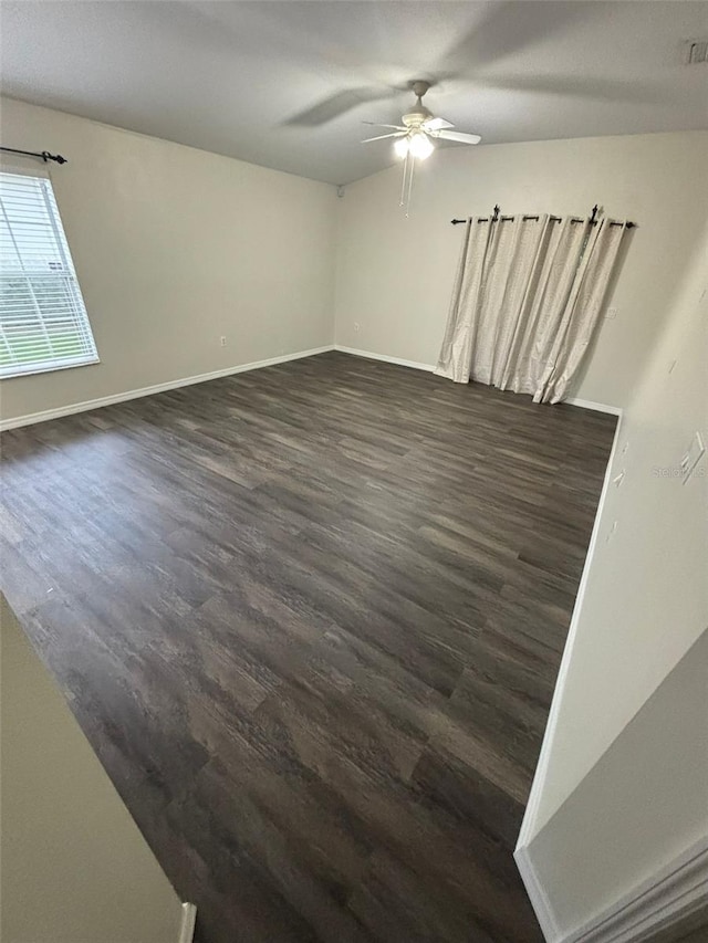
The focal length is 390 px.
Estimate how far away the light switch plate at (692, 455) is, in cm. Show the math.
Endpoints: (704, 438), (682, 484)
Real size ≈ 12.0 cm
Size in the image = sqrt((704 - 682)^2 + (484 - 438)^2) = 51 px
Distance from the camera = focal length * real size / size in the image = 390 * 12.0 / 51 = 91.8 cm
